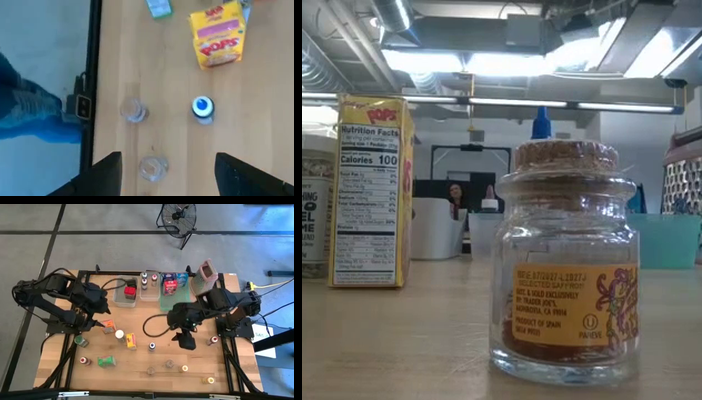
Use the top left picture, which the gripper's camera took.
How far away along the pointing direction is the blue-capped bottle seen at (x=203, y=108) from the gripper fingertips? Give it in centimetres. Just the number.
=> 22.2
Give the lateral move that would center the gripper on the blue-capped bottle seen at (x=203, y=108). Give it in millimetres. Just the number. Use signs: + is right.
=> 66
